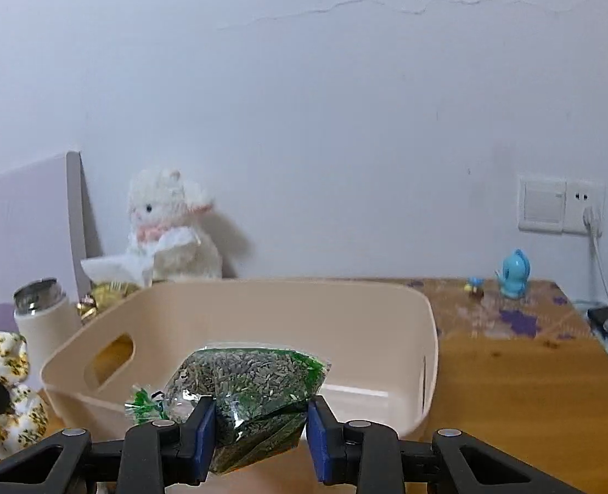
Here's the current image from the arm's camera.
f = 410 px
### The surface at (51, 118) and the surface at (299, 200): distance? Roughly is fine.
536 millimetres

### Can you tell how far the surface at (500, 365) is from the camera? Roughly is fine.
414 millimetres

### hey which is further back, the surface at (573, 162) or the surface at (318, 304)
The surface at (573, 162)

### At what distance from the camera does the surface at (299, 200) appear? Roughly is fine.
672 millimetres

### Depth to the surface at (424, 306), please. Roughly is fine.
326 millimetres

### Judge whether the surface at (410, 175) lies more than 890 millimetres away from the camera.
Nope

